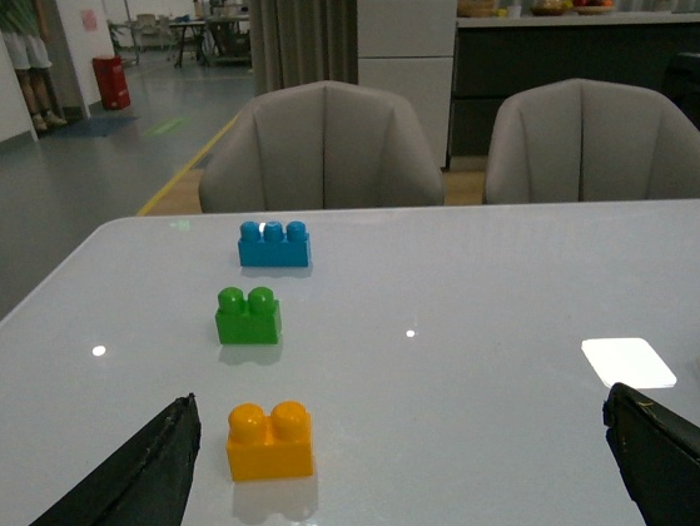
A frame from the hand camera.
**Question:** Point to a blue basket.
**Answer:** No blue basket in this image.

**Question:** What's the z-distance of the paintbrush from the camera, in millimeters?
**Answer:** Not in view.

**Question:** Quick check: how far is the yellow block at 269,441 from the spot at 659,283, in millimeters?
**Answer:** 549 mm.

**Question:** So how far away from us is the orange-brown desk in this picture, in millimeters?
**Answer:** Can't see any orange-brown desk.

